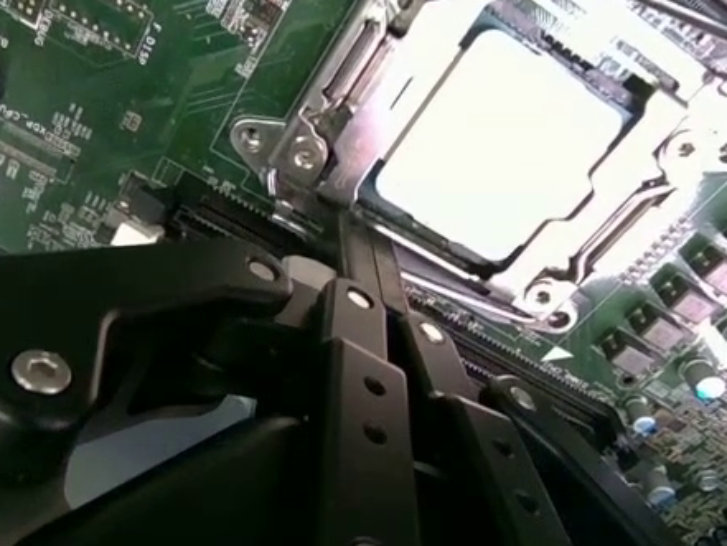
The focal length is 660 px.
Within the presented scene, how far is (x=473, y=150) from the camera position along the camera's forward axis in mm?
147

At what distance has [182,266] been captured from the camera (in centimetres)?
10.2

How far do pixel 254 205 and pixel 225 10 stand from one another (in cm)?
4.6

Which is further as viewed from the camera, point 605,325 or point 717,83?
point 605,325

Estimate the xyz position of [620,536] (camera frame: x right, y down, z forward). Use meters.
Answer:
(0.037, 0.039, 0.097)

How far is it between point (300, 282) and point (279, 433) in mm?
43

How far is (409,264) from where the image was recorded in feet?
0.55

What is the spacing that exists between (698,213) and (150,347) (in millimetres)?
135

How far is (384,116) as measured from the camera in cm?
14.3

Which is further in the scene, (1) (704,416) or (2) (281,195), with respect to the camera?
(1) (704,416)

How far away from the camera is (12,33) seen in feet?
0.45

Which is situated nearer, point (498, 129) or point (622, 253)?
point (498, 129)

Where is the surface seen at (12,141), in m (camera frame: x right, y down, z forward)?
(-0.084, -0.032, 0.151)

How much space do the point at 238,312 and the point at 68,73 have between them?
7.9 cm

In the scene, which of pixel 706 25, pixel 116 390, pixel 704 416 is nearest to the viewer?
pixel 116 390

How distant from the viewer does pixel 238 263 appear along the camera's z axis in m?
0.11

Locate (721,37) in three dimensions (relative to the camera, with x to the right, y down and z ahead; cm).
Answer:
(7.4, -4.9, 14.2)

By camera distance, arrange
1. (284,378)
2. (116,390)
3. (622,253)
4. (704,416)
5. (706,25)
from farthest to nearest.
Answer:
(704,416) → (622,253) → (706,25) → (284,378) → (116,390)

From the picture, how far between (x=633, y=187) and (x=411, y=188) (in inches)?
2.01

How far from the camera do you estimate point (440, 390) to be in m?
0.11

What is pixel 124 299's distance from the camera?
8.8 centimetres

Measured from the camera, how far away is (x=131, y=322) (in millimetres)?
87
